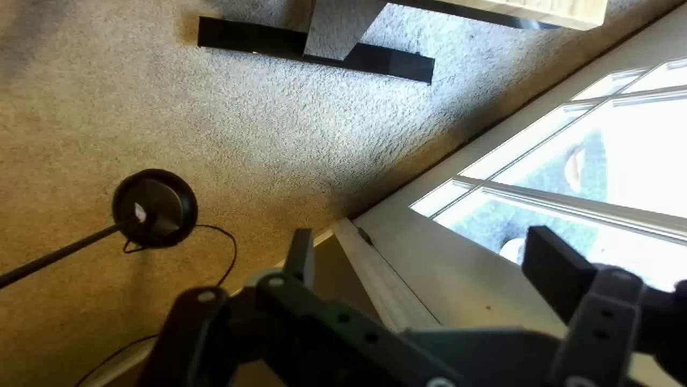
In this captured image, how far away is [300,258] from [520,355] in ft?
0.234

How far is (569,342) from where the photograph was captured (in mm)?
81

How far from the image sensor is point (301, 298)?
0.107m

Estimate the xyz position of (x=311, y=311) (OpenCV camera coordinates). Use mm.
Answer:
(-8, 28, 95)

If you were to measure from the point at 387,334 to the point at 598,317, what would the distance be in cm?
4.9

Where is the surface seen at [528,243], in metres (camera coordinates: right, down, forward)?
(0.071, 0.019, 0.153)

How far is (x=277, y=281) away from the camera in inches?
4.58

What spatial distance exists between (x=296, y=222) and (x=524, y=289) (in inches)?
36.08

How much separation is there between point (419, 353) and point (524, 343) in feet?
0.100

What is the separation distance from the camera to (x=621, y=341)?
8.3 centimetres

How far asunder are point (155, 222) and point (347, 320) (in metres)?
1.238

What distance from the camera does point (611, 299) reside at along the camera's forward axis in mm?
98

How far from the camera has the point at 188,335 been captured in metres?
0.093

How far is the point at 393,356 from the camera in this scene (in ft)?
0.256

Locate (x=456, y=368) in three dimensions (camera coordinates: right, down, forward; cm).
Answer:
(2.3, 3.7, 8.3)

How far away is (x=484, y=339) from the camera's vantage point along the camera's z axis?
0.306 ft

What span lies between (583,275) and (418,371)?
80 mm

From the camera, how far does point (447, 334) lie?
9.6cm
